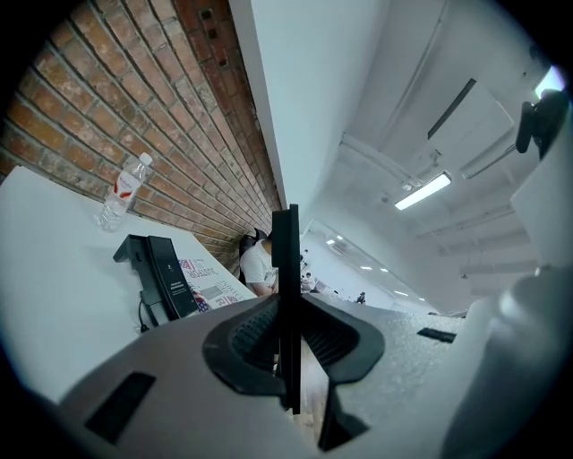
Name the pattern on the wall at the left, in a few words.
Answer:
Reddish-brown brick pattern
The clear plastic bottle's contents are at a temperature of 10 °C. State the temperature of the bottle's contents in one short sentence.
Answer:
The bottle's contents are at 10 °C.
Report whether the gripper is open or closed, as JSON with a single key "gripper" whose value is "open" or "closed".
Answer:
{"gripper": "closed"}
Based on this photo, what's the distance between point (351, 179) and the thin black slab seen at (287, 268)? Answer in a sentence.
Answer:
They're about 321 cm apart.
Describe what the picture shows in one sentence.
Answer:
A wide-angle view past a black gripper shows a white table with a clear plastic bottle, a black object and printed material beside a brick wall, with people and ceiling lights in the background.
